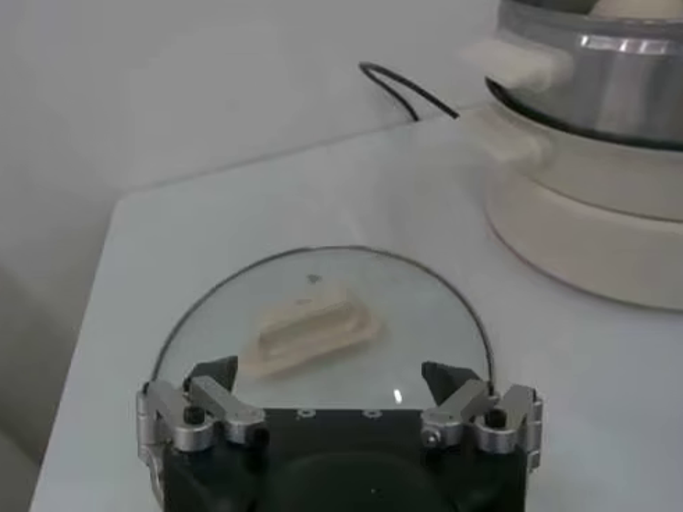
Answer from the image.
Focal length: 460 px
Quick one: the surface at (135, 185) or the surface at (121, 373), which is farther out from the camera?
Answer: The surface at (135, 185)
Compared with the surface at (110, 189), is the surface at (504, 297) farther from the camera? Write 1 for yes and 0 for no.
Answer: 0
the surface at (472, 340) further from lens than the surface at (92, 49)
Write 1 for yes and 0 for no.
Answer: 0
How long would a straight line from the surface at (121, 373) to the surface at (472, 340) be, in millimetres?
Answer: Approximately 304 millimetres
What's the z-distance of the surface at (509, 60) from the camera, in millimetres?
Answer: Approximately 326 millimetres
